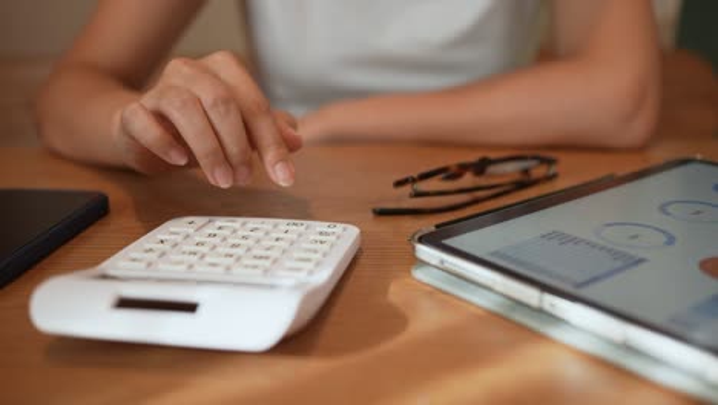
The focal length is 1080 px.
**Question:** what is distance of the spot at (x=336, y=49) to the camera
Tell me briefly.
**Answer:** The distance between the lens and the spot at (x=336, y=49) is 0.939 meters.

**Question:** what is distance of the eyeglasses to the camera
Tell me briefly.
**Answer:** The distance between the lens and the eyeglasses is 0.631 meters.

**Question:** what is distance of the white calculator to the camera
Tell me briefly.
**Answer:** The distance between the lens and the white calculator is 0.449 meters.

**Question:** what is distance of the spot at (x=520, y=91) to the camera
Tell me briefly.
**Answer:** The distance between the lens and the spot at (x=520, y=91) is 0.735 meters.

